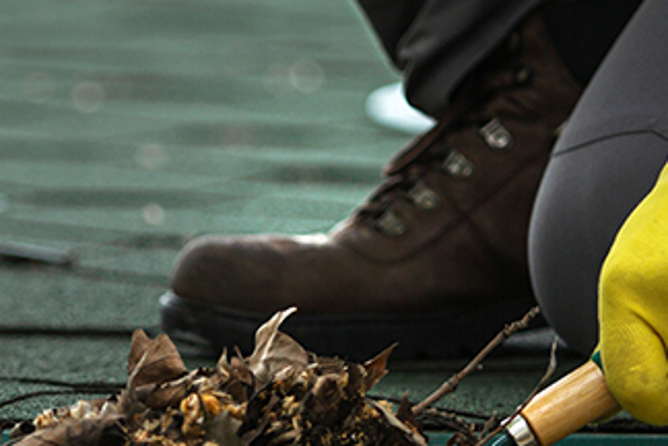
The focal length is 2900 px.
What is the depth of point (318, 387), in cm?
113.5
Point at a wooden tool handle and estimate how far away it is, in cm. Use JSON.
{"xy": [594, 389], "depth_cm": 118.7}
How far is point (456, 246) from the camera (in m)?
1.51
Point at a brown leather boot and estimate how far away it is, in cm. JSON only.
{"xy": [401, 236], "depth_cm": 150.6}
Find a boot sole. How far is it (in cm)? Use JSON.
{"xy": [339, 329], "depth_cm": 149.5}
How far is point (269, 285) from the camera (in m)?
1.48
